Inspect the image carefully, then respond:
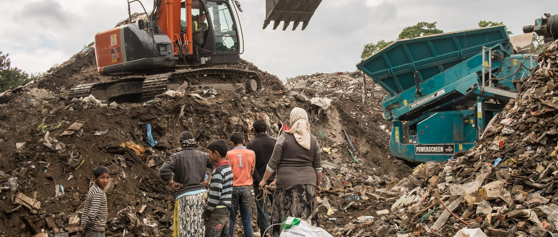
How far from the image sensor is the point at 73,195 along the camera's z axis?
5.96m

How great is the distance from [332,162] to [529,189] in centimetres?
565

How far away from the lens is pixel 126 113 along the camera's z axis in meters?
7.57

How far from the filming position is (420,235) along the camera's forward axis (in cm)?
476

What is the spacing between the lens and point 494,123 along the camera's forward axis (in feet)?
21.0

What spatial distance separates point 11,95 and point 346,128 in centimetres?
776

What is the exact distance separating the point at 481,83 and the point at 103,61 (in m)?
7.37

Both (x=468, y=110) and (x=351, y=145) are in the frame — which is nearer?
(x=468, y=110)

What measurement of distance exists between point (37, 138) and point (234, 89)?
4410 millimetres

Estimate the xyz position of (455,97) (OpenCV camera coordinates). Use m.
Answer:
(3.27, -0.39, 8.88)

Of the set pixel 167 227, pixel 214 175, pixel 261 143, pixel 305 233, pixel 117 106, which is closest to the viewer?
pixel 305 233

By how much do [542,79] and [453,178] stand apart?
6.20 ft

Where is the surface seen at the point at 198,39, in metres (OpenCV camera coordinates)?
(-1.64, -1.63, 10.20)

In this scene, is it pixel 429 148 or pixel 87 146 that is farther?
pixel 429 148

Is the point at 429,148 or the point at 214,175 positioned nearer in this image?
the point at 214,175

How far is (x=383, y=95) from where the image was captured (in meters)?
17.0

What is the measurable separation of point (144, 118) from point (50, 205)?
87.0 inches

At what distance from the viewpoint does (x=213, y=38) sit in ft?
33.3

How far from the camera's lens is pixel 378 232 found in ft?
17.0

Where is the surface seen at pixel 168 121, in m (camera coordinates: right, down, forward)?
(-1.71, 0.05, 7.77)

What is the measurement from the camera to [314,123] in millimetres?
11508

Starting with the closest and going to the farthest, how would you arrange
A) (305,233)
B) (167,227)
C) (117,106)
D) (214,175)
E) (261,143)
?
(305,233), (214,175), (261,143), (167,227), (117,106)

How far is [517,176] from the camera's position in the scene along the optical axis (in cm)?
490
